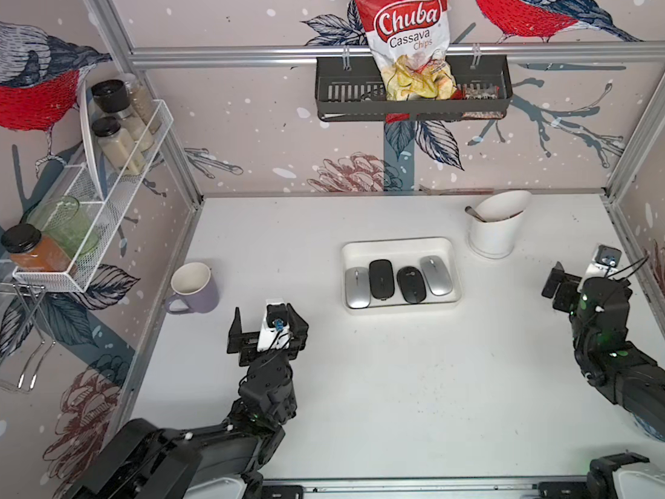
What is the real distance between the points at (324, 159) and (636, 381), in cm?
88.3
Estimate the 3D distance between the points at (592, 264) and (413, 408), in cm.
43.4
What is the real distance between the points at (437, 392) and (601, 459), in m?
0.30
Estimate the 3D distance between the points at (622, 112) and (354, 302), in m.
0.83
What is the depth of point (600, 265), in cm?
73.1
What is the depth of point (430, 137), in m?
1.16
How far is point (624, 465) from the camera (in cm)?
64.8
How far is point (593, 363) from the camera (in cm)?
64.2
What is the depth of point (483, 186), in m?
1.25
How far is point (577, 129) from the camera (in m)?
1.16
